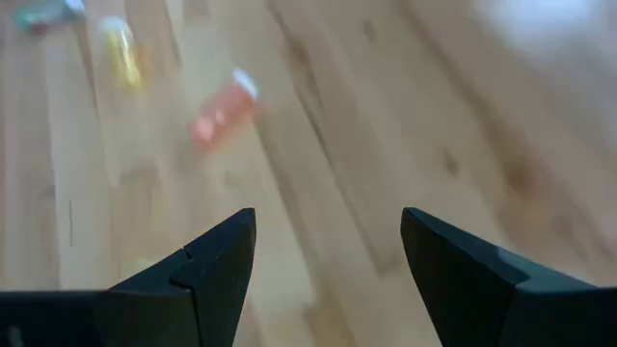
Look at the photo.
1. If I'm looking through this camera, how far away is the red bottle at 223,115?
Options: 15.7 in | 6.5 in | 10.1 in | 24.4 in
10.1 in
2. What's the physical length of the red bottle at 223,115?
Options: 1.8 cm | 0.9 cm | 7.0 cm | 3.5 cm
7.0 cm
